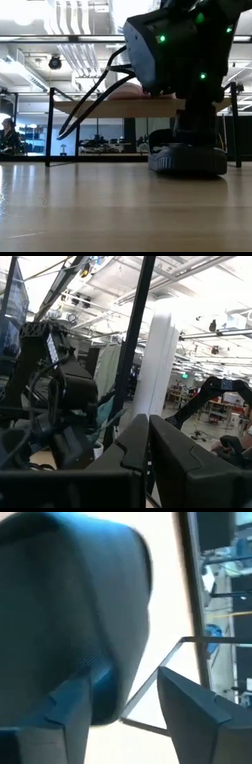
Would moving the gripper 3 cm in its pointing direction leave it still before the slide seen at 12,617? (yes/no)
no
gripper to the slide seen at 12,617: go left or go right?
left
